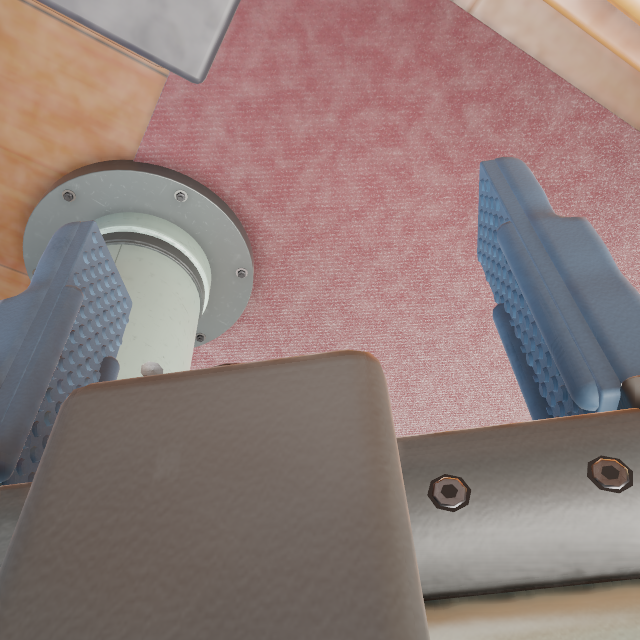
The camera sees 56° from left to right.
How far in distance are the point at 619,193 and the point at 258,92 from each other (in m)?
0.773

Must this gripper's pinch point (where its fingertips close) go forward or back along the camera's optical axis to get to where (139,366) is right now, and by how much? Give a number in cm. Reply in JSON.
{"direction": "forward", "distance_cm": 77.9}

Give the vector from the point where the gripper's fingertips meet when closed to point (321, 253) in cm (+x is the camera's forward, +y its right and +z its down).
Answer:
(117.3, 1.0, -12.5)

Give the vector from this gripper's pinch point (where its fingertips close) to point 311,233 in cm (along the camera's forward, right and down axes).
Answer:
(113.9, -1.1, -16.4)

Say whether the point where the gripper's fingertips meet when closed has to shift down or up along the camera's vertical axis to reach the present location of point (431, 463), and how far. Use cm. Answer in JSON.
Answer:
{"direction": "down", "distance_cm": 3.8}

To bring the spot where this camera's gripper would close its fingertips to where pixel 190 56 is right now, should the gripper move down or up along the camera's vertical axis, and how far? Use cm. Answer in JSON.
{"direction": "up", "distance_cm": 17.5}

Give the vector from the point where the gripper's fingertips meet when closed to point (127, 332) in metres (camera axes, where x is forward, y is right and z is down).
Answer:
(0.813, -0.302, 0.042)

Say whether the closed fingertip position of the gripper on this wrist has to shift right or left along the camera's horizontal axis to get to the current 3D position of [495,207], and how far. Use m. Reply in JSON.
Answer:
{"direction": "right", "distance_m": 0.045}

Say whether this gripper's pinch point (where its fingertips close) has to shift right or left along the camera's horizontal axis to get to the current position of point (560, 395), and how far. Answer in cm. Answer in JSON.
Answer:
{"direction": "right", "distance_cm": 4.9}

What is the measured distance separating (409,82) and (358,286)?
0.469 meters

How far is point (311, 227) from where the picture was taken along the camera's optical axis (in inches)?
50.62

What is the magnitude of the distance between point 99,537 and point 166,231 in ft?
3.920

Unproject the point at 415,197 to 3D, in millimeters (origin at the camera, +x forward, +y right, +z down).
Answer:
(1250, 198, -254)

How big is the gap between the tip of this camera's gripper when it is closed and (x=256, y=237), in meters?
1.157

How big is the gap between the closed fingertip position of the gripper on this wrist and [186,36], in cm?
35.1

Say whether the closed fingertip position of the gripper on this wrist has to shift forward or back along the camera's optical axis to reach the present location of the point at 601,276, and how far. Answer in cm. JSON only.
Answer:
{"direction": "back", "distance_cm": 5.0}

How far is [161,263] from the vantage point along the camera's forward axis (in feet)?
3.729

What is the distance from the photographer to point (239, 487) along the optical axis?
0.047 m

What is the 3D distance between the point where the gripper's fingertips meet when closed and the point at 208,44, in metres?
0.348

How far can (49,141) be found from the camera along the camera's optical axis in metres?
1.146
